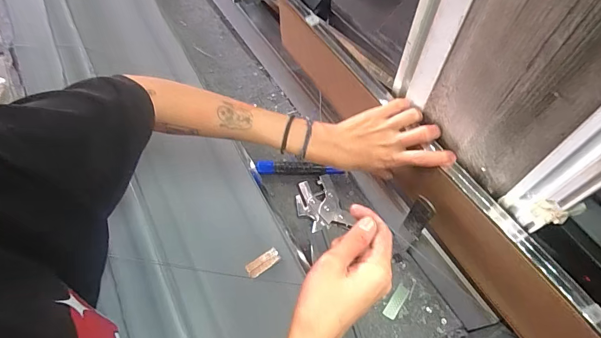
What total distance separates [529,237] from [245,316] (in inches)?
12.45

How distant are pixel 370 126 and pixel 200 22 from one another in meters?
0.484

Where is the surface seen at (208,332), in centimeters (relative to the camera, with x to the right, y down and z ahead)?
(-10.7, 19.0, 43.1)

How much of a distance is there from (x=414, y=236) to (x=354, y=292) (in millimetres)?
201

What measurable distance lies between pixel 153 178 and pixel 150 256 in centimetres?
10.4

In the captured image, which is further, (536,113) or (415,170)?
(415,170)

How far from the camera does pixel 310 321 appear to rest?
0.888 feet

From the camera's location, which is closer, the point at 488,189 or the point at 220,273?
the point at 488,189

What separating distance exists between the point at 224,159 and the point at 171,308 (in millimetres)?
209

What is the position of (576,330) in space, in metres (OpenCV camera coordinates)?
(0.251, 0.147, 0.337)

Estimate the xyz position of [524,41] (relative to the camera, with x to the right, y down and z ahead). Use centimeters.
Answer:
(15.5, -8.8, 25.6)

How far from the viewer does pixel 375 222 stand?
31.5cm

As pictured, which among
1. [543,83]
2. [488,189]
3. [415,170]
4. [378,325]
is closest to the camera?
[543,83]

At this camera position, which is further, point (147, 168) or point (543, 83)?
point (147, 168)

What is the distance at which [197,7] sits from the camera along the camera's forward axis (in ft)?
2.422

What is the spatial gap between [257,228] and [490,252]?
0.910 ft

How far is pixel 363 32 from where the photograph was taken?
0.486 m

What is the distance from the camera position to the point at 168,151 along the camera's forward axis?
530 mm

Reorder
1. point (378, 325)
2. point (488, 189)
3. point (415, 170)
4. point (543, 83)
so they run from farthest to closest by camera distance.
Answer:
point (378, 325) → point (415, 170) → point (488, 189) → point (543, 83)

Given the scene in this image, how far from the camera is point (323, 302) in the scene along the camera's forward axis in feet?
0.892

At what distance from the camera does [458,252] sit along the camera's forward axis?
0.407 metres

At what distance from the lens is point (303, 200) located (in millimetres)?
531

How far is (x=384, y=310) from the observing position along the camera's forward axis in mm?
465
